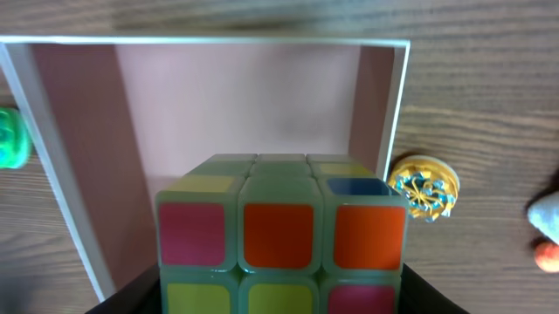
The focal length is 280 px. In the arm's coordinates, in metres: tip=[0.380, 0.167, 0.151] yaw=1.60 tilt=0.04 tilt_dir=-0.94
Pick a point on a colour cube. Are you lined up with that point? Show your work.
Colour cube: at (282, 223)
Spot straight below the gripper: (284, 116)
Error right in the image ≈ 0.003 m
Error up in the image ≈ 0.033 m, ignoring height (the point only appears below the landing spot because of the viewpoint)
Image right, in the arm's axes = (cos(yaw), sin(yaw)) = (cos(1.60), sin(1.60)) = (-0.029, 1.000)
Image up, in the arm's axes = (-sin(yaw), cos(yaw)) = (-1.000, -0.029)
Move = error right × image right + error up × image up = 0.003 × (-0.029, 1.000) + 0.033 × (-1.000, -0.029) = (-0.033, 0.002) m
Target = tip + move = (0.380, 0.167) + (-0.033, 0.002) = (0.347, 0.169) m
Length of the move = √((-0.033)² + 0.002²) = 0.033 m
Lined up (within 0.02 m)? 0.033 ≥ 0.02, so no
